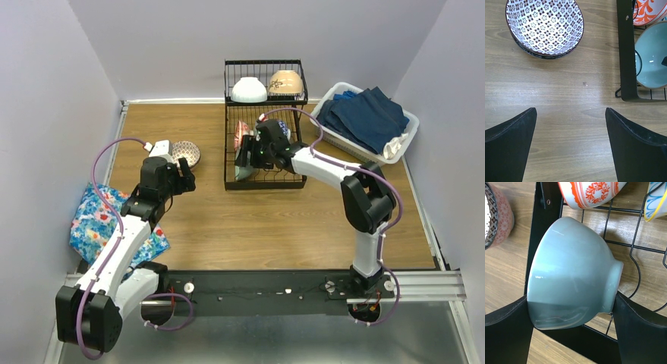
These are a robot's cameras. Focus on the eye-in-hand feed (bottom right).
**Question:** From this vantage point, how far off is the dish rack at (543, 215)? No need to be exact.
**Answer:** 18 centimetres

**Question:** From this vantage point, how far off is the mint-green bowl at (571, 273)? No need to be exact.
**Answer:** 11 centimetres

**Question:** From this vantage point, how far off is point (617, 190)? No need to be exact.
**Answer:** 13 centimetres

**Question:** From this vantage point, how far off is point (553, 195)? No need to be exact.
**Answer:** 18 centimetres

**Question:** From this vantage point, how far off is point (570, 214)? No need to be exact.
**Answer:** 22 centimetres

